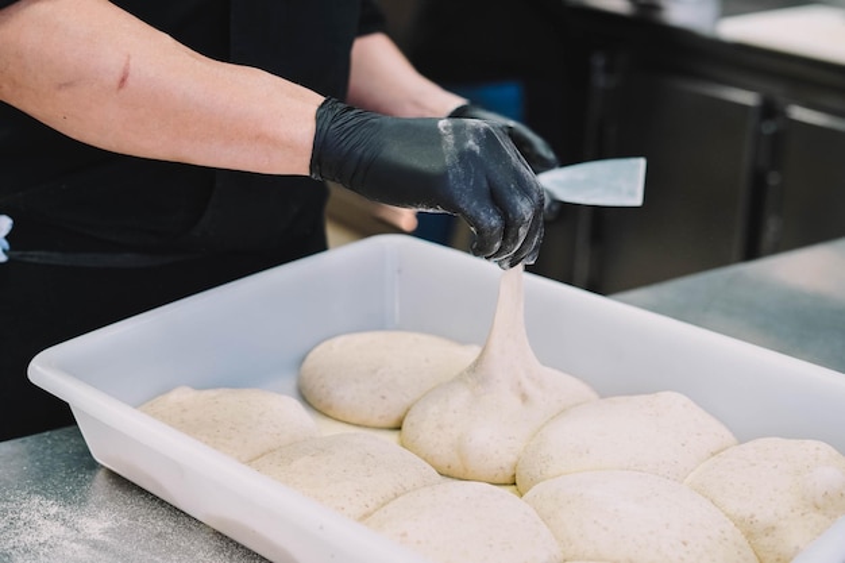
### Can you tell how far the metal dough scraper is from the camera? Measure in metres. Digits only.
1.42

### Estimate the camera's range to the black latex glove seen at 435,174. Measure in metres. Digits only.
1.22

